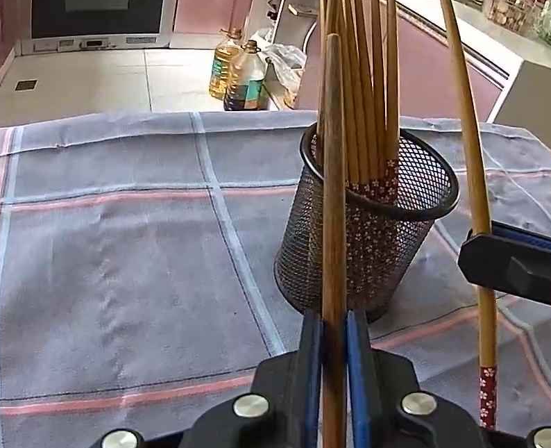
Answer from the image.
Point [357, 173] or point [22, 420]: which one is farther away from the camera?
point [357, 173]
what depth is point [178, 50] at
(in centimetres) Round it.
229
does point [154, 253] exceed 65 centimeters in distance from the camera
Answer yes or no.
no
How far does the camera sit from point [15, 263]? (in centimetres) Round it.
23
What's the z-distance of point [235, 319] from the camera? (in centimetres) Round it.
25
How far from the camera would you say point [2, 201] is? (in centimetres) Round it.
27
